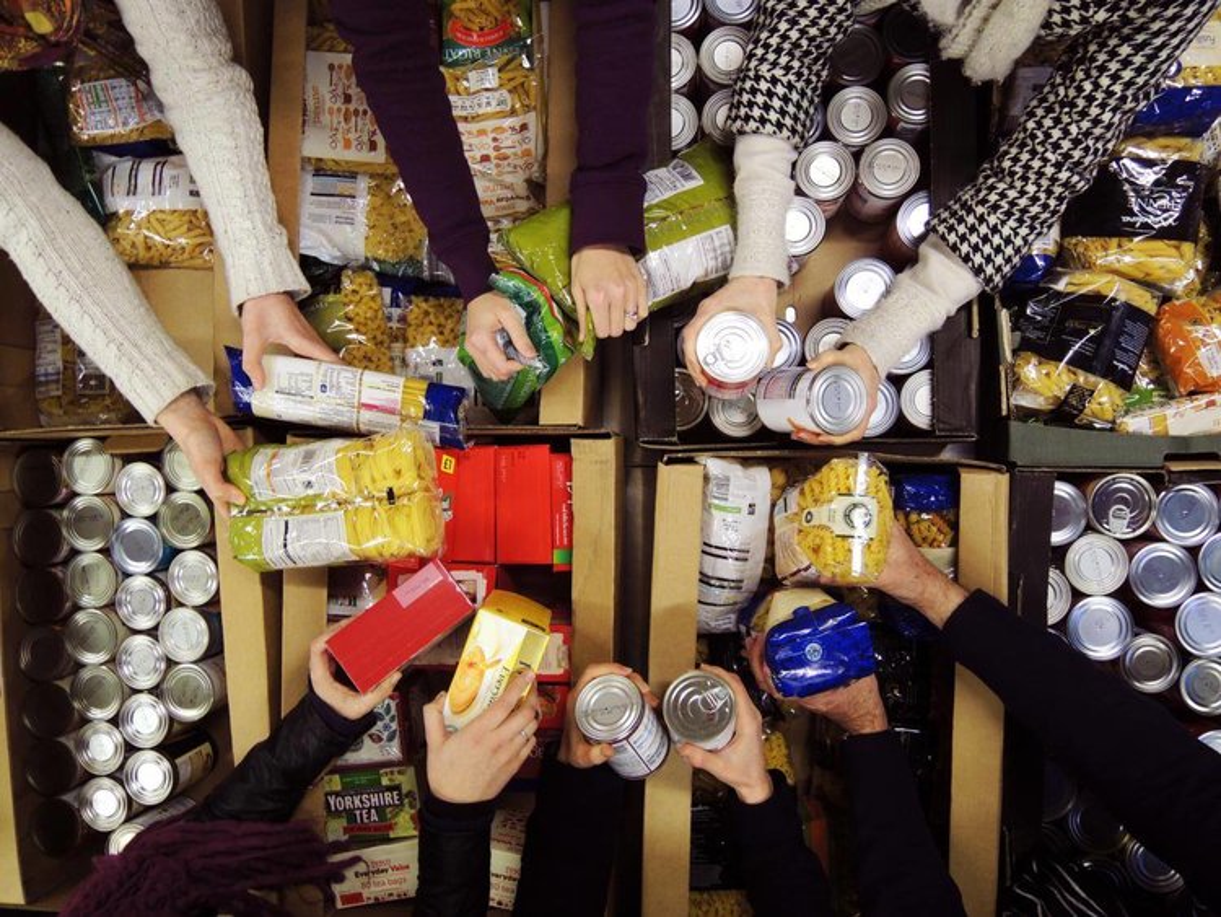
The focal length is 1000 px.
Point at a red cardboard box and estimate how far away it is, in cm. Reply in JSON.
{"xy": [399, 626], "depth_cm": 94.9}
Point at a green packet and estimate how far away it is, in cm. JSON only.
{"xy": [666, 232], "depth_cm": 99.0}
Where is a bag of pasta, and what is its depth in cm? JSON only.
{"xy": [1081, 347], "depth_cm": 107.3}
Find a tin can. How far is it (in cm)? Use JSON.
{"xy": [622, 725], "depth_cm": 88.9}
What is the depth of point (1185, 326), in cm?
108.6
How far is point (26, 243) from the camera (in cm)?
94.1
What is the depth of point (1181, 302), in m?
1.100
